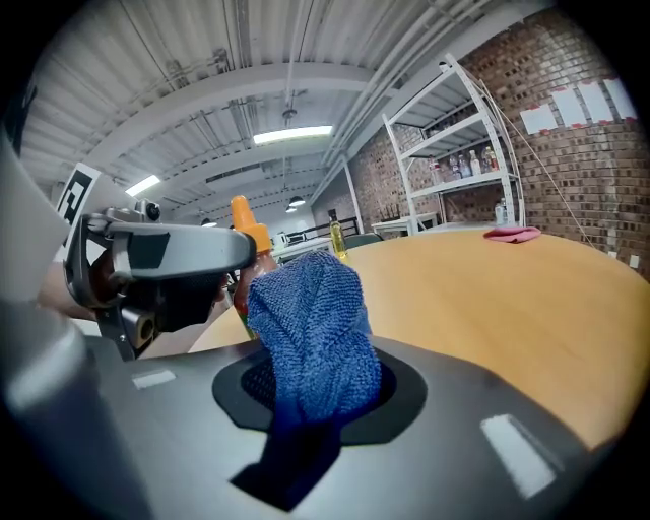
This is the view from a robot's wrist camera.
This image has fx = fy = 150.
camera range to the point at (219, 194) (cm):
410.3
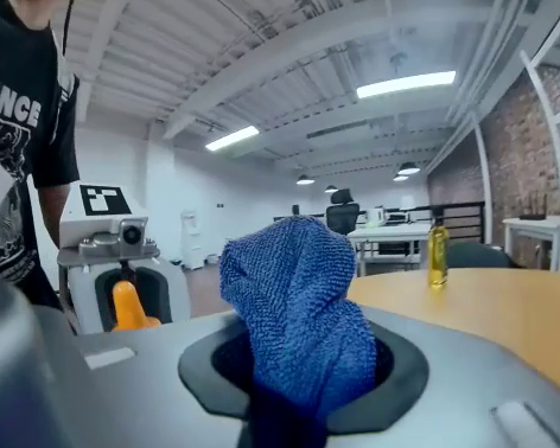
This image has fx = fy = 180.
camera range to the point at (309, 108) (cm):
297.8
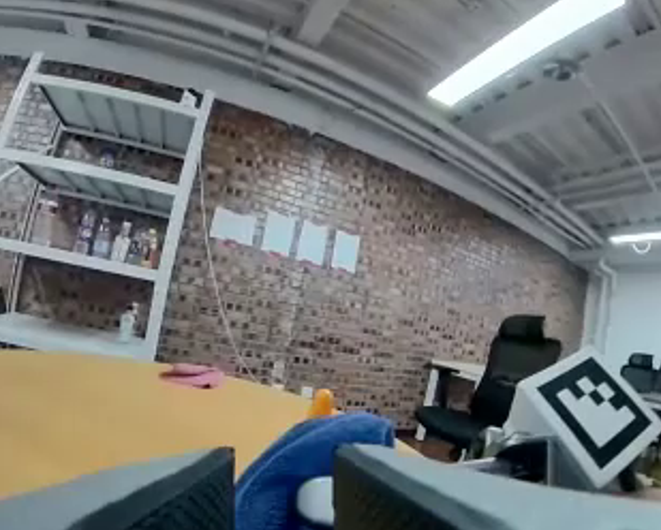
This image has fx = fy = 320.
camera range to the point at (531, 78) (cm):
218.9
